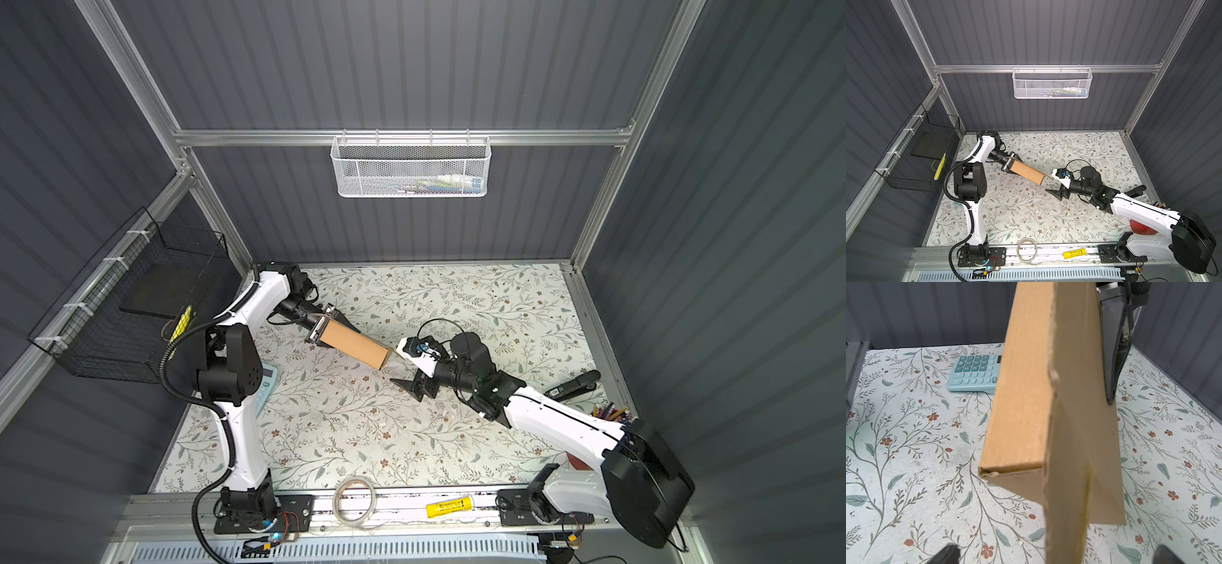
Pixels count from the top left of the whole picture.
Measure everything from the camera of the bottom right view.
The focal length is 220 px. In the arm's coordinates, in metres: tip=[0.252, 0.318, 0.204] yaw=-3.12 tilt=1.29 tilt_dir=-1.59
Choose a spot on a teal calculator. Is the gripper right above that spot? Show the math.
Teal calculator: pixel (975, 373)
Where the gripper would land: (1059, 558)
Error right in the image ≈ -0.155 m
Error up in the image ≈ 0.385 m
Image right, in the arm's axes = (cos(yaw), sin(yaw)) = (cos(-3.12), sin(-3.12)) = (-1.000, -0.022)
Image up, in the arm's axes = (-sin(yaw), cos(yaw)) = (0.022, -1.000)
Move = error right × image right + error up × image up = -0.155 × (-1.000, -0.022) + 0.385 × (0.022, -1.000) = (0.163, -0.382) m
Goal = tip + move = (0.252, 0.318) + (0.163, -0.382) = (0.415, -0.064) m
Length of the move = √(0.163² + (-0.382)²) = 0.415 m
Lined up (within 0.02 m)? 0.415 ≥ 0.02, so no
